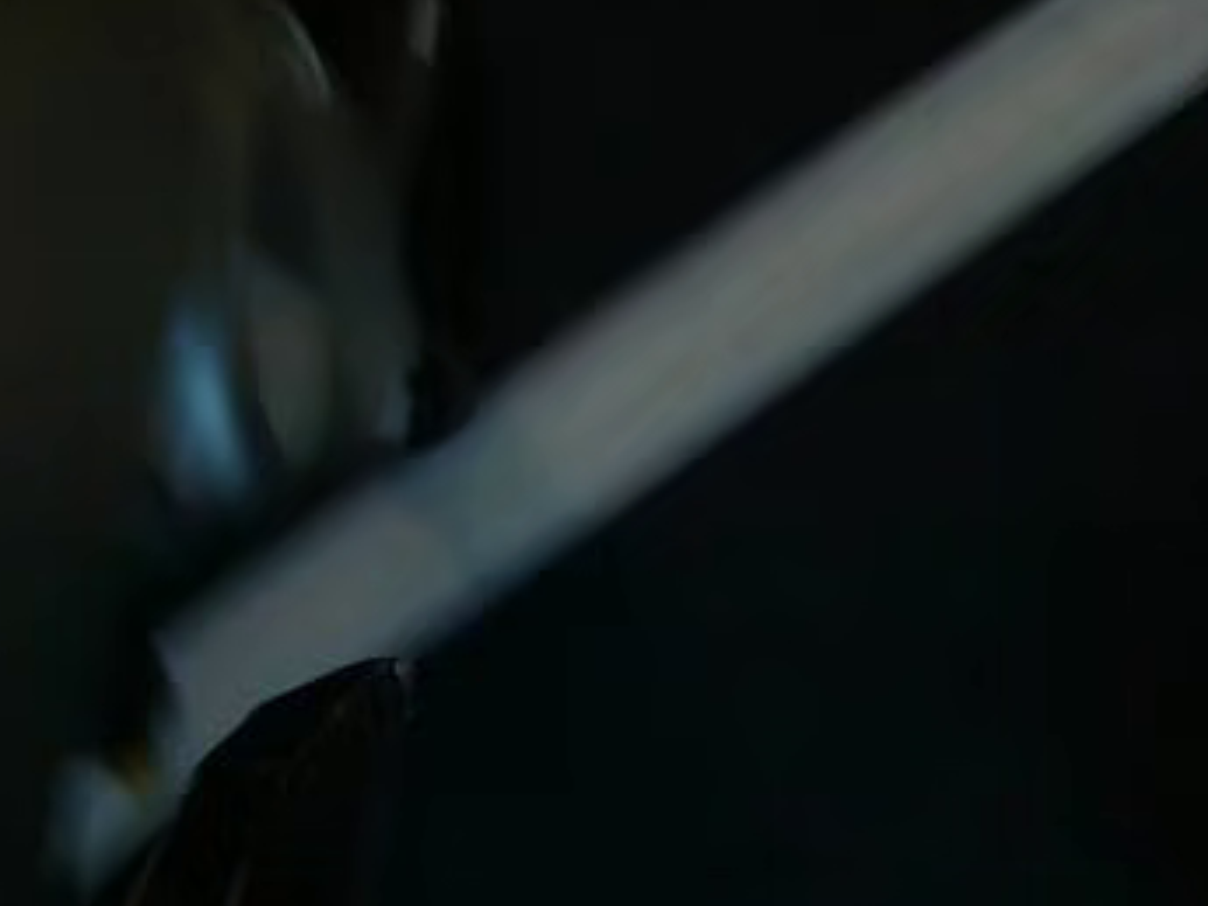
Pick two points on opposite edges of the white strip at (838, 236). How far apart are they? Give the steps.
Real size ≈ 6.6 cm
Edge pixels: (792, 171), (890, 308)
Apparent size = sqrt((890 - 792)^2 + (308 - 171)^2) = 168 px
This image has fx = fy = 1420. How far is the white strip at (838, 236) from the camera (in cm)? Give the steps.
Depth = focal length * real size / apparent size = 1420 * 6.6 / 168 = 55.8 cm
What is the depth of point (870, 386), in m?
0.572
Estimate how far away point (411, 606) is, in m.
0.578
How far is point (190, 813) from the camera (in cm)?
8.2
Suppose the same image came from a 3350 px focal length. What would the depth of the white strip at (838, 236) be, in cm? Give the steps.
Depth = focal length * real size / apparent size = 3350 * 6.6 / 168 = 131.6 cm
